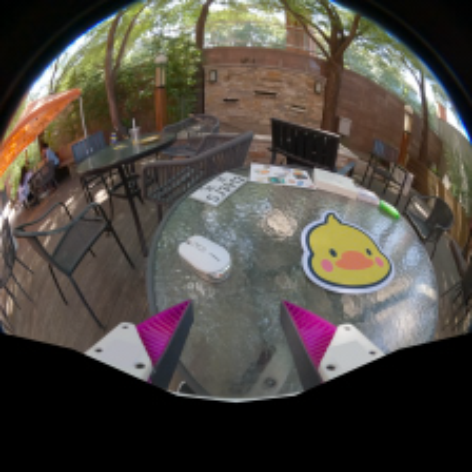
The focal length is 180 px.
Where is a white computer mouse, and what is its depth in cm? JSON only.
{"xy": [205, 256], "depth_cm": 28.8}
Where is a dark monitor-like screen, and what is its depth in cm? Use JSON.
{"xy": [306, 144], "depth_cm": 95.4}
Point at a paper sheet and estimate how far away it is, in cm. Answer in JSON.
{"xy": [220, 190], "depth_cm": 47.9}
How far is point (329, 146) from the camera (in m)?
0.85
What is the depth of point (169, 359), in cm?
8.4
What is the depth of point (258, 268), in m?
0.30
